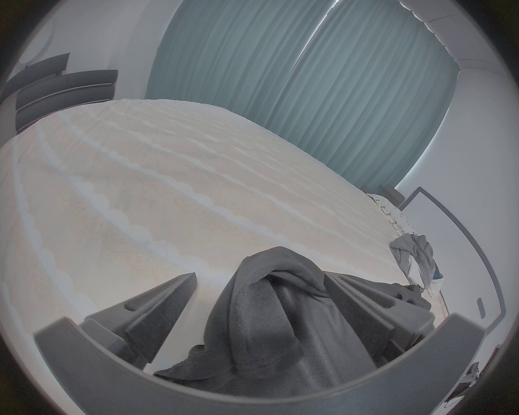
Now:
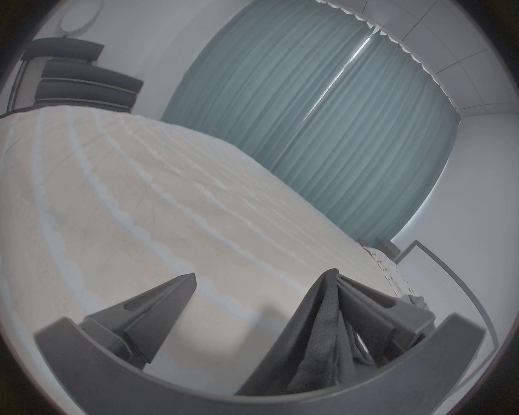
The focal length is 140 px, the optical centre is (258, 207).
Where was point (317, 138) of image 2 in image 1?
[308, 86]
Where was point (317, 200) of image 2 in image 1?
[316, 150]
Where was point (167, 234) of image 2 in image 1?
[170, 172]
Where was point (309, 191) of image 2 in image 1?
[307, 142]
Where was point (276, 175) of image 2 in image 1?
[272, 130]
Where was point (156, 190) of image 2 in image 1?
[157, 147]
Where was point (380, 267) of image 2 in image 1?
[384, 211]
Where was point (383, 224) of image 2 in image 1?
[385, 171]
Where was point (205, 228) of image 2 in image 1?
[200, 166]
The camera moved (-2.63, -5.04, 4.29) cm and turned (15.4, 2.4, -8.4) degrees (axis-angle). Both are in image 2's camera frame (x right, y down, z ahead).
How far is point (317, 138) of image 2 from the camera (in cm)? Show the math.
In image 1: (308, 86)
Lens distortion: too large to triangulate
Depth ≈ 120.6 cm
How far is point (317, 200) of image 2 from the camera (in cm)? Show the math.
In image 1: (316, 150)
Lens distortion: small
With the camera's turn undone = (316, 150) rotated by (-15.4, -2.4, 8.4) degrees = (310, 199)
Parallax in x = 310 - 317 = -7 px, too small to triangulate
Depth ≈ 137.0 cm
